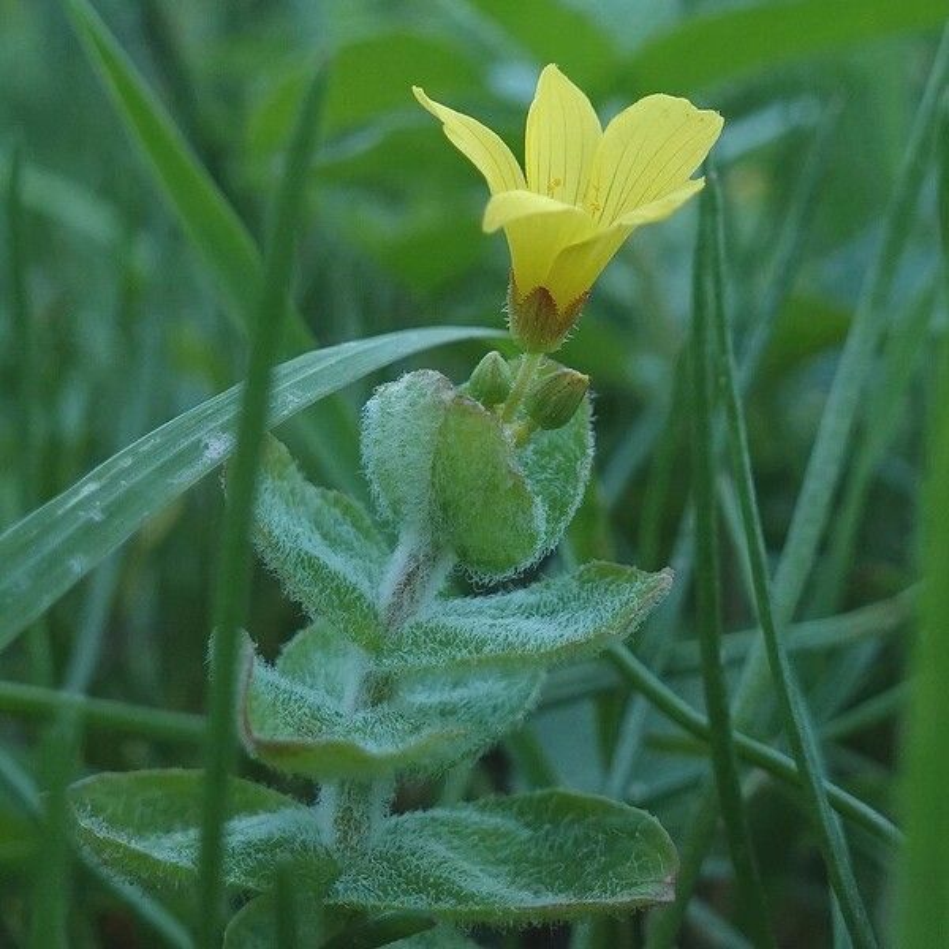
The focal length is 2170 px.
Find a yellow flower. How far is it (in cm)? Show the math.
Location: (578, 192)
Endpoints: (511, 331), (663, 97)
Apparent size = sqrt((663 - 511)**2 + (331 - 97)**2) = 279 px
Actual size ~ 1.4 cm
Distance from the camera = focal length * actual size / apparent size = 2170 * 1.4 / 279 = 10.9 cm
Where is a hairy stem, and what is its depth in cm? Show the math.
Location: (367, 688)
Endpoints: (339, 850), (424, 533)
Apparent size = sqrt((424 - 339)**2 + (850 - 533)**2) = 328 px
Actual size ~ 1.6 cm
Distance from the camera = focal length * actual size / apparent size = 2170 * 1.6 / 328 = 10.6 cm
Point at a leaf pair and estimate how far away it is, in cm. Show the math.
Location: (402, 851)
Endpoints: (79, 823), (672, 870)
Apparent size = sqrt((672 - 79)**2 + (870 - 823)**2) = 595 px
Actual size ~ 2.9 cm
Distance from the camera = focal length * actual size / apparent size = 2170 * 2.9 / 595 = 10.6 cm
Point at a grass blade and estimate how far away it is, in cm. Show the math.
Location: (241, 519)
Endpoints: (203, 943), (317, 76)
Apparent size = sqrt((317 - 203)**2 + (943 - 76)**2) = 874 px
Actual size ~ 3.4 cm
Distance from the camera = focal length * actual size / apparent size = 2170 * 3.4 / 874 = 8.4 cm
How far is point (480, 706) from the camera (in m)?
0.109
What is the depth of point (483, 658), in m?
0.102
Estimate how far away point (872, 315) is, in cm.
13.2
